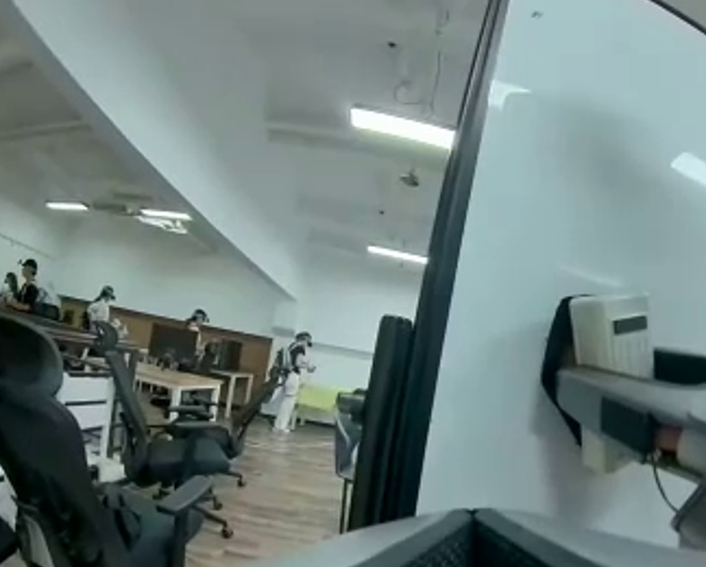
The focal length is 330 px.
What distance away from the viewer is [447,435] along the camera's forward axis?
193 millimetres

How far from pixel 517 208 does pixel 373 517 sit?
25.1cm

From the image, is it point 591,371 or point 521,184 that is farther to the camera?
point 521,184

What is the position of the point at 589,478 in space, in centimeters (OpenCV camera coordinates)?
(16.9, 14.4, 17.3)

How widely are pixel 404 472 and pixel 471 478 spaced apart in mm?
48

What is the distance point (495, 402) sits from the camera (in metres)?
0.197

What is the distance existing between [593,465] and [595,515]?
6.5 cm

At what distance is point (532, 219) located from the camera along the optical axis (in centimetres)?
23.9

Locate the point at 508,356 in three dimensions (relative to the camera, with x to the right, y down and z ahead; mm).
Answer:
(107, 50, 206)

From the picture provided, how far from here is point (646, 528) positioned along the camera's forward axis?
0.151 m

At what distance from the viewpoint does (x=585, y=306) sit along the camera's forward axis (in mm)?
160

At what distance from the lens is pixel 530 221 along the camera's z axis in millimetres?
239

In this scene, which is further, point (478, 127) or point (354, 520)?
point (478, 127)

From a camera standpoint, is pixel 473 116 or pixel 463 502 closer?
pixel 463 502

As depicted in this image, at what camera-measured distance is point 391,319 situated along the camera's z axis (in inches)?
8.06

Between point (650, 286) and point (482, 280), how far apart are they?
165 mm

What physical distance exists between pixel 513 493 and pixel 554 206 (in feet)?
0.767

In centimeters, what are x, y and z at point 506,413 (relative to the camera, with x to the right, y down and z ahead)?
(10.2, 8.8, 19.4)

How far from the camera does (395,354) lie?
197 millimetres

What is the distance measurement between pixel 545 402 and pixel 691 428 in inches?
4.62

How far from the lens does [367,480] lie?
17.8cm
